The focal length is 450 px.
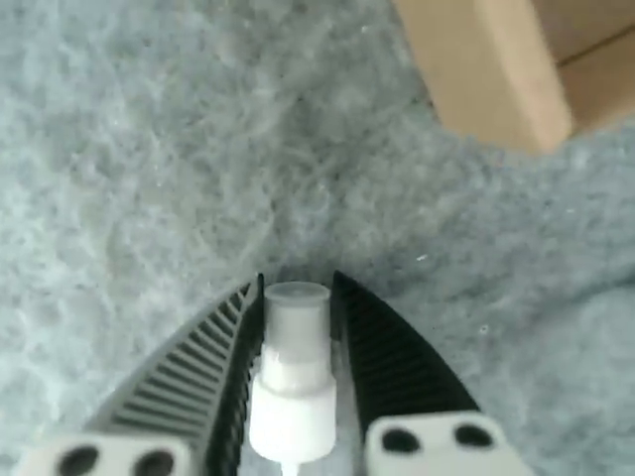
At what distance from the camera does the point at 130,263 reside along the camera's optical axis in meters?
0.133

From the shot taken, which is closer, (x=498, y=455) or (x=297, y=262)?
(x=498, y=455)

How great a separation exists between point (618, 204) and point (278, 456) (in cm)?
11.7

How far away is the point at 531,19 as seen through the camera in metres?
0.073

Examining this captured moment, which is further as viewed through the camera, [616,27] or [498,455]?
[616,27]

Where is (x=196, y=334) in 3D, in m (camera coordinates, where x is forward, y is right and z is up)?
(0.106, -0.028, -0.022)

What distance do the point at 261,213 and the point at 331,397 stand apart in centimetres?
5.7

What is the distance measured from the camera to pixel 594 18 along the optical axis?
111 millimetres

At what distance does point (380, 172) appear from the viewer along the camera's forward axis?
0.124 m

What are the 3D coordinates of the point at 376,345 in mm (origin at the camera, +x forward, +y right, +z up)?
(102, 14, -24)

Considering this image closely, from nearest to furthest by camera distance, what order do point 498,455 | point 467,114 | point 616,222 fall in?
point 498,455 → point 467,114 → point 616,222

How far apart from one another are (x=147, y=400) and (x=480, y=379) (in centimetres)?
9.7

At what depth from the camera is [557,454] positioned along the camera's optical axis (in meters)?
0.142

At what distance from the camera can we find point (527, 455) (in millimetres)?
142

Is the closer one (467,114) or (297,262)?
(467,114)

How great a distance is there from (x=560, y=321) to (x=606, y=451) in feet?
0.160

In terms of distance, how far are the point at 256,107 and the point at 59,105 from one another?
5.5cm

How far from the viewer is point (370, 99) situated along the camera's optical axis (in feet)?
0.392

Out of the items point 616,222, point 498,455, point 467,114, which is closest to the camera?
point 498,455

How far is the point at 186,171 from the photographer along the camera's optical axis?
12.7 centimetres

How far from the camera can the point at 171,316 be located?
13.4cm

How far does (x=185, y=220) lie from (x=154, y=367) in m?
0.048

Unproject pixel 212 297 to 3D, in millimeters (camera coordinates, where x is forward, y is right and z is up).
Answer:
(133, -31, -17)
